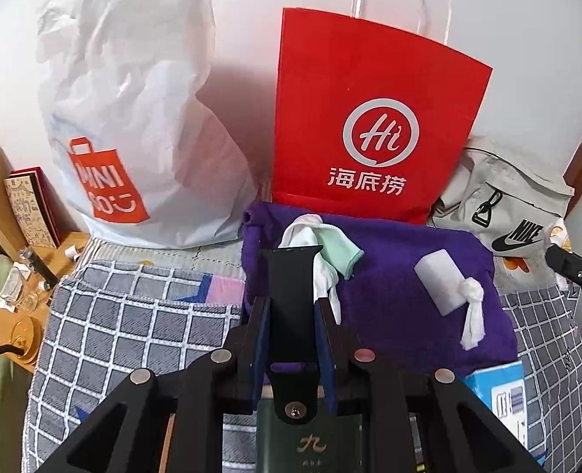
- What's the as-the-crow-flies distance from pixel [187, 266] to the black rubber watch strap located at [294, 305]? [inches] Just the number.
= 8.7
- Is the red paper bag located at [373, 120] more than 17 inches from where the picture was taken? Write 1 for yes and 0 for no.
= 0
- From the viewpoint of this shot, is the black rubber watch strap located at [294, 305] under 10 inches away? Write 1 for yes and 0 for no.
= 1
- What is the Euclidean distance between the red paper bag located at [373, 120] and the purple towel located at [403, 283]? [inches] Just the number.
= 8.0
